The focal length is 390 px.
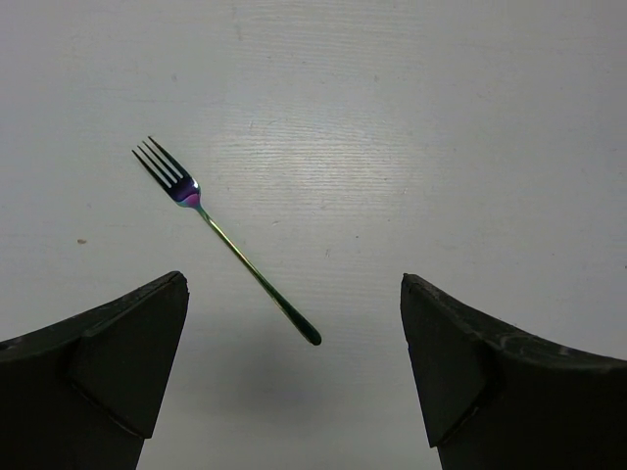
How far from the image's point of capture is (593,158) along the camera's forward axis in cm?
33.0

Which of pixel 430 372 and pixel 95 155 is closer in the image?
pixel 430 372

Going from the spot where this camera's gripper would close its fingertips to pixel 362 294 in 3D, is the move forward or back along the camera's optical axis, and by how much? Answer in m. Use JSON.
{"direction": "forward", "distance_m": 0.170}

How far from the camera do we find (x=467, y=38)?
1.066 feet

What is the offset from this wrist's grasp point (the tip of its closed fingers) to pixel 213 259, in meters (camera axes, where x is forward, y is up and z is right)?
(0.164, -0.001, -0.070)

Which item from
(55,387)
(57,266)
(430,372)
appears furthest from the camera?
(57,266)

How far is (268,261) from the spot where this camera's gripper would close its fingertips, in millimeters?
168

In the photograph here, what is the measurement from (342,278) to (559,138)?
0.224 m

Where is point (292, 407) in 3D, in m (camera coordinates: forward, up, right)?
(0.316, -0.140, -0.011)

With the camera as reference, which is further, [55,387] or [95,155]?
[95,155]

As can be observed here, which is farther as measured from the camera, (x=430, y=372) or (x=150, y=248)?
(x=150, y=248)

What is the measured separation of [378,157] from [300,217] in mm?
83

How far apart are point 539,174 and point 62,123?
1.312ft

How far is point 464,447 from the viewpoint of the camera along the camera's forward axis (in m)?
0.089

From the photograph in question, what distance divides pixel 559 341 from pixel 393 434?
0.539 ft

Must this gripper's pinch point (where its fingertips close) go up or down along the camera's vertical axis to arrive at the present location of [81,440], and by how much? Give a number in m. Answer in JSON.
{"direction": "down", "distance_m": 0.026}

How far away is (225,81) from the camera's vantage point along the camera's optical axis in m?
0.314

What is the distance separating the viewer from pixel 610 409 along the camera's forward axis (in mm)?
50

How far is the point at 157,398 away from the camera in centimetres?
12.1

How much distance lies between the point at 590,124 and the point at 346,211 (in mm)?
227

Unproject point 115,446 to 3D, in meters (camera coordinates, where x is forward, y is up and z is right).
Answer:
(0.095, -0.052, -0.048)

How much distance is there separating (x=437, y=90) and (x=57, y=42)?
314mm

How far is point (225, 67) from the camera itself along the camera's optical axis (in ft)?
1.031

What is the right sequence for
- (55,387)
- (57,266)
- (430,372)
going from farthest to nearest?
(57,266) > (430,372) > (55,387)

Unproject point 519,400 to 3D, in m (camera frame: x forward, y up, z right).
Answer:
(0.066, -0.028, 0.037)

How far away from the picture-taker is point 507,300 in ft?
1.069

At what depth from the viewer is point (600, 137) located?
331 mm
